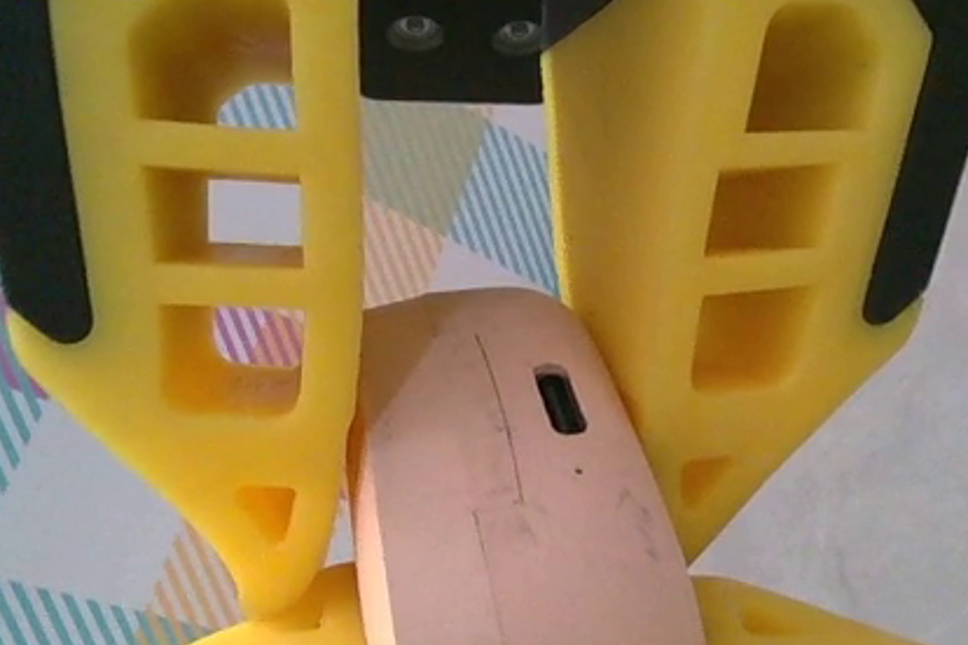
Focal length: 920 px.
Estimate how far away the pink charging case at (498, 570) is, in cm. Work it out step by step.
Physical span: about 2.5 cm
Edge pixels: (356, 581), (680, 558)
Span in the image = sqrt((680 - 356)^2 + (581 - 558)^2) = 325 px
Distance = focal length * physical span / span in the image = 920 * 2.5 / 325 = 7.1 cm
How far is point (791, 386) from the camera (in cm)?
8.2
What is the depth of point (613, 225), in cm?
8.4
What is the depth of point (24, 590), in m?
0.457
